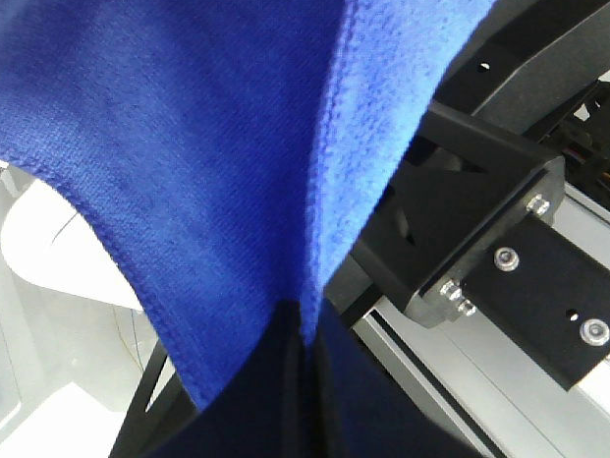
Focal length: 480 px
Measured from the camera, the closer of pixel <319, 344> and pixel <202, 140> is pixel <319, 344>.
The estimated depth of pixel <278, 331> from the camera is 100 mm.
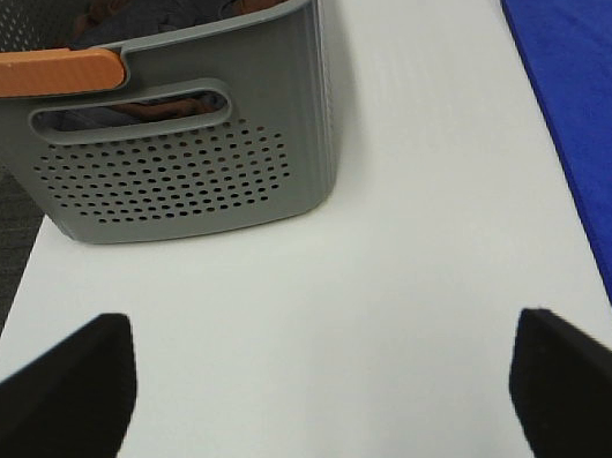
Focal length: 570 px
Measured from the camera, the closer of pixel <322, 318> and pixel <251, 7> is pixel <322, 318>.
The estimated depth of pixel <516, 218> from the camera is 439 mm.
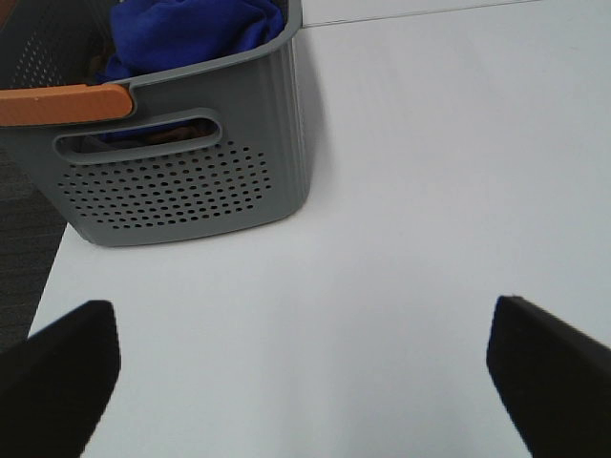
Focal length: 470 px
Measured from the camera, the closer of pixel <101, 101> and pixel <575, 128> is pixel <101, 101>.
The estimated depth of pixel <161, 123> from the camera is 332 mm.
